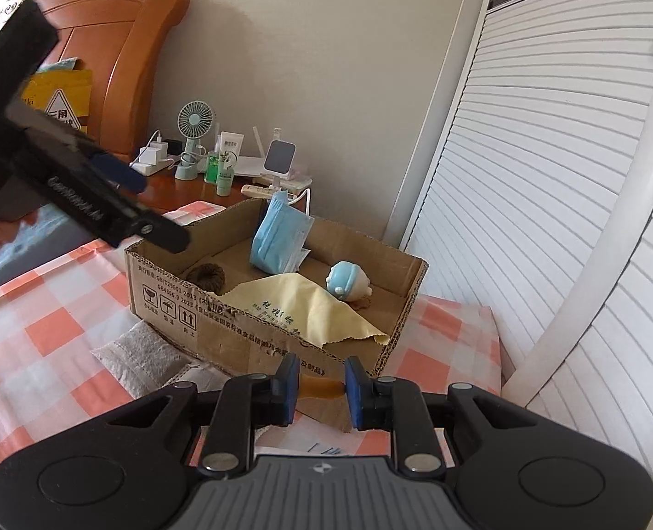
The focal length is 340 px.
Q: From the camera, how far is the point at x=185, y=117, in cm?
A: 77.5cm
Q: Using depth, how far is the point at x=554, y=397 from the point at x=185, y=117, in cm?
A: 93.7cm
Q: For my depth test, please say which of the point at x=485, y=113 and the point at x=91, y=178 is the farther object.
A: The point at x=485, y=113
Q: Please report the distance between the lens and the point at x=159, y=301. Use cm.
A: 28.5cm
